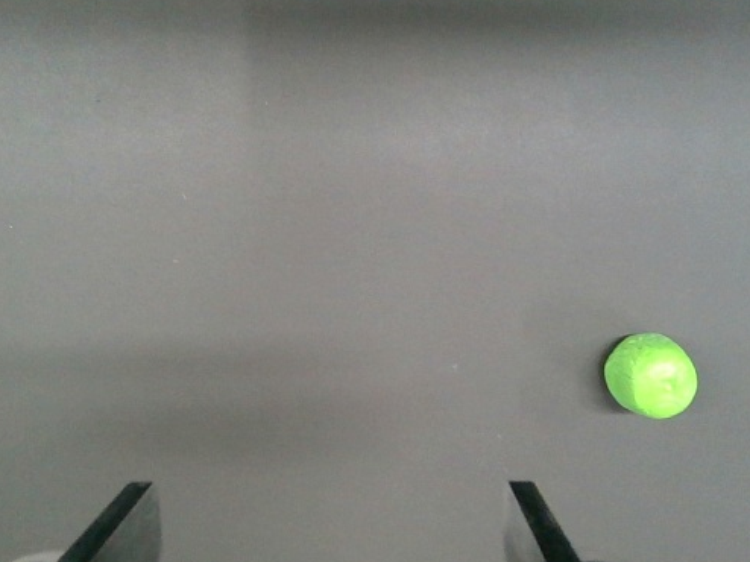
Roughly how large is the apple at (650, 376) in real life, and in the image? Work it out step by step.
Physical size ≈ 7.9 cm
Opposite edges: (650, 333), (650, 418)
Size in the image = 418 − 333 = 85 px
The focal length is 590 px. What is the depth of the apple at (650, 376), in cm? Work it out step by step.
Depth = focal length × physical size / size in the image = 590 × 7.9 / 85 = 54.8 cm
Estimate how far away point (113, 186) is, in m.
0.56
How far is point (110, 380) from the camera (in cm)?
59.1
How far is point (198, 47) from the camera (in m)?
0.53
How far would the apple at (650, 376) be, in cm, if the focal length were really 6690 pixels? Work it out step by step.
Depth = focal length × physical size / size in the image = 6690 × 7.9 / 85 = 621.8 cm
